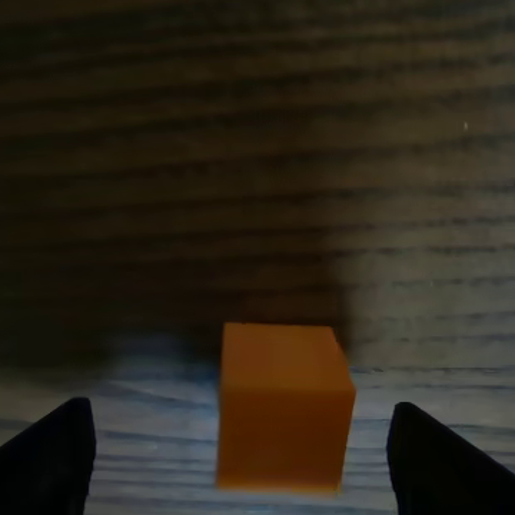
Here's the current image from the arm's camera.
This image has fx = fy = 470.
Prompt: Give the fingertip-relative position of the orange cube, gripper frame. In meters, please.
Response: Right by 0.009 metres / up by 0.012 metres / back by 0.006 metres.

